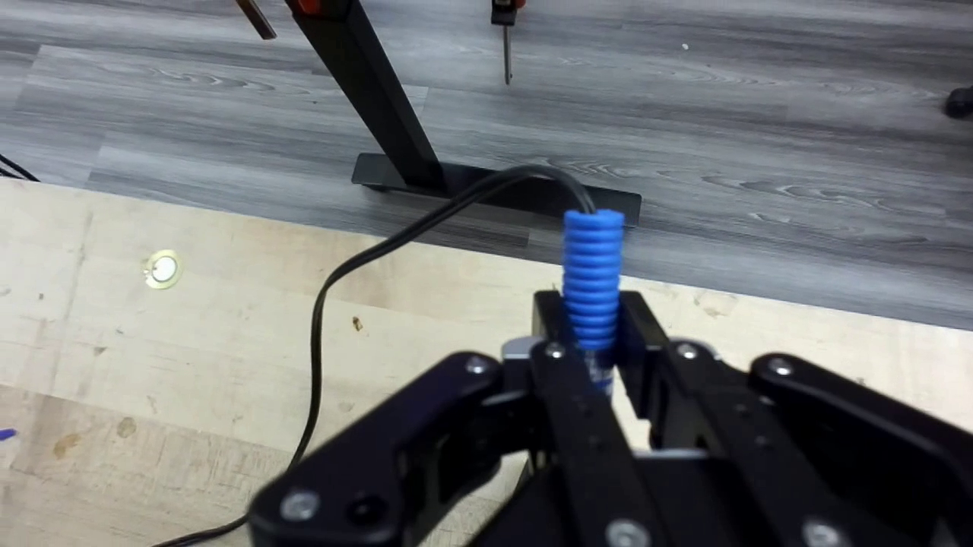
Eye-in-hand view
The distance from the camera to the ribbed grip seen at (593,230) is 15.5 centimetres.
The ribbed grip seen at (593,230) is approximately 1.6 centimetres in width.
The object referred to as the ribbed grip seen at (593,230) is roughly 4.0 centimetres long.
